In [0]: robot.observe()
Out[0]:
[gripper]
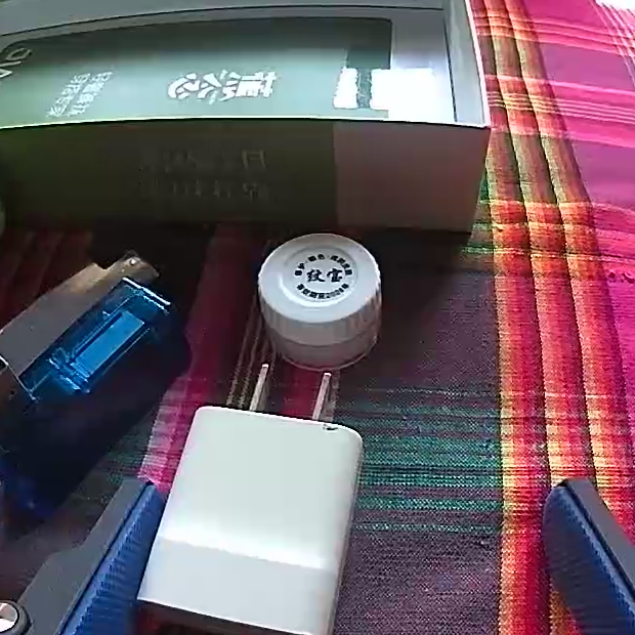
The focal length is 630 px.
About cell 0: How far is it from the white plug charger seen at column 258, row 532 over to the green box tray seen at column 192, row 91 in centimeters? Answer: My estimate is 17.1 centimeters.
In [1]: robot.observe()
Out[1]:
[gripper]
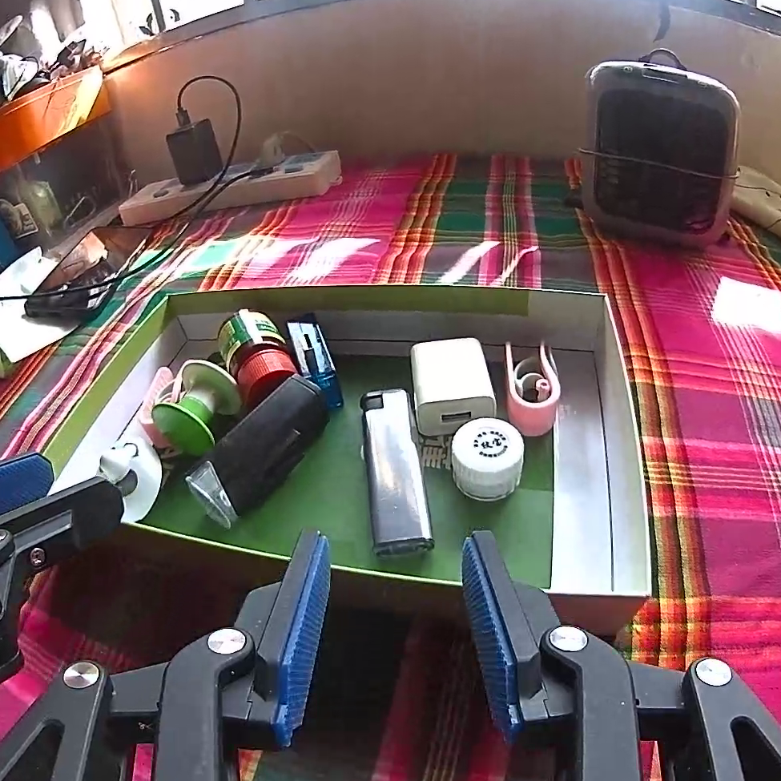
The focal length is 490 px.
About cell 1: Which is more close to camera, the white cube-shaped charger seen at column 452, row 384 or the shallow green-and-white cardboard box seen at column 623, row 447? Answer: Pretty sure it's the shallow green-and-white cardboard box.
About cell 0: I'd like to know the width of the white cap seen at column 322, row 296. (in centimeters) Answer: 2.6 centimeters or so.
